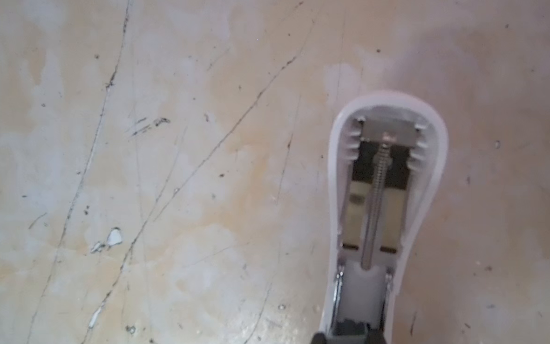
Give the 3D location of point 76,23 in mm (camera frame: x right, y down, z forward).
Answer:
(-75, -55, 144)

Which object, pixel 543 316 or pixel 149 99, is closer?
pixel 543 316

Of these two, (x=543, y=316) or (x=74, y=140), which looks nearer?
(x=543, y=316)

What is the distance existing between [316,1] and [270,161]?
2.23 inches

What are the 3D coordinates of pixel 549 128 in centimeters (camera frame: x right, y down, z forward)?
(9.2, -1.4, 8.8)

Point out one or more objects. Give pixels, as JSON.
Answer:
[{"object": "opened white plastic stapler", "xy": [375, 212]}]

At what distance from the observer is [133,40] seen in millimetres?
137

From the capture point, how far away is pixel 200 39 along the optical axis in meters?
0.13

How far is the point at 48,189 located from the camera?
15.2 cm

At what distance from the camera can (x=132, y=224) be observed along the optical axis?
5.53 inches

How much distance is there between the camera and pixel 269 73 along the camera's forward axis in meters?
0.12

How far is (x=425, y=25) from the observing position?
0.330ft

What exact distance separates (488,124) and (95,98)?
150 mm

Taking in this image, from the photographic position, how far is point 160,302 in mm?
138

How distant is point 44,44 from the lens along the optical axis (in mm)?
150

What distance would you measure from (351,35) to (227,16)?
4.7 cm

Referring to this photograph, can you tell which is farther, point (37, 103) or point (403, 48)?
point (37, 103)

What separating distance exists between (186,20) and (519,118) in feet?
0.41
